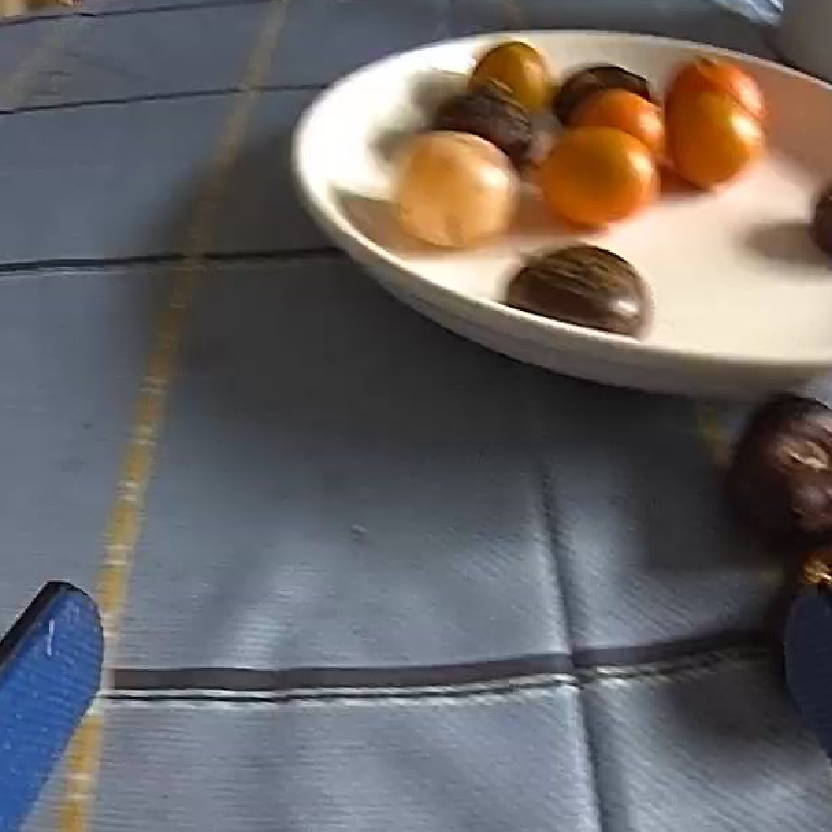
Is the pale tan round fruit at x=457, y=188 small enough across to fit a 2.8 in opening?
Yep
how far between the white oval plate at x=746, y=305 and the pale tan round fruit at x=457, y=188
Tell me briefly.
Roughly 4.0 in in a straight line.
